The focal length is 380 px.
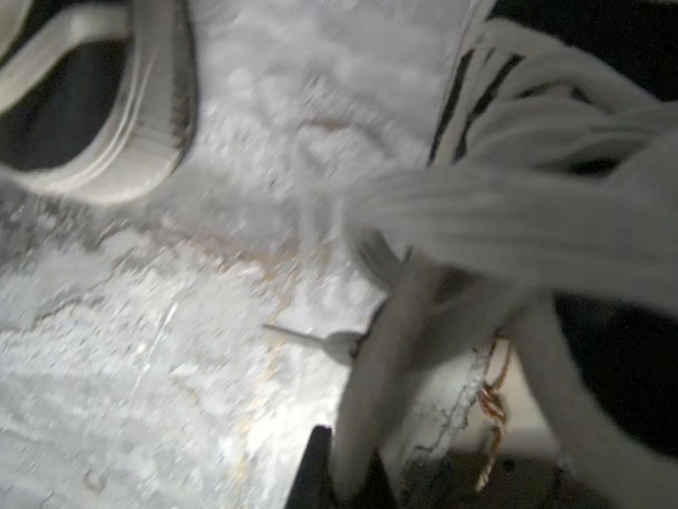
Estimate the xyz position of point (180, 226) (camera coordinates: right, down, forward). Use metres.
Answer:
(-0.073, -0.013, 0.178)

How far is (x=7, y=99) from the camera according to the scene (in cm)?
11.1

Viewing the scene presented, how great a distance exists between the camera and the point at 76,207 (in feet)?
0.632

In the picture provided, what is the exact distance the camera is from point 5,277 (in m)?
0.209

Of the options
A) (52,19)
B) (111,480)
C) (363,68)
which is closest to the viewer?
(52,19)

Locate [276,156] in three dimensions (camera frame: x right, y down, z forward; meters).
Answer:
(-0.027, -0.040, 0.163)

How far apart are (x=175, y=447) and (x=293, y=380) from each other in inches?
2.80

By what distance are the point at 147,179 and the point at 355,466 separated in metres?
0.140

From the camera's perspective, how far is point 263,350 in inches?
6.82

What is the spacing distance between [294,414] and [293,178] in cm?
9.6

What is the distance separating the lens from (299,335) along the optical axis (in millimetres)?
168

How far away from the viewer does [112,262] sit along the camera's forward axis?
7.48 inches

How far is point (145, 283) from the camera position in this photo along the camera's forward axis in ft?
0.611

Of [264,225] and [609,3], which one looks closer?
[609,3]

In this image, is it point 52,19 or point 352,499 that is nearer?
point 352,499

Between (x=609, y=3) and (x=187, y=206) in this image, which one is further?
(x=187, y=206)

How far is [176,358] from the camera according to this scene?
0.609 feet

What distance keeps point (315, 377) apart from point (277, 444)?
0.115 ft

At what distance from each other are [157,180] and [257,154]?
46 mm

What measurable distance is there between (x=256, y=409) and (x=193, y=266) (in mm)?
66

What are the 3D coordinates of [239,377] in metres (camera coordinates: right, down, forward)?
(-0.045, 0.051, 0.177)

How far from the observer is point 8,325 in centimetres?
21.2

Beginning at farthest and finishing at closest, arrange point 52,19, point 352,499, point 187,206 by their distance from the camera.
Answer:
point 187,206 > point 52,19 > point 352,499
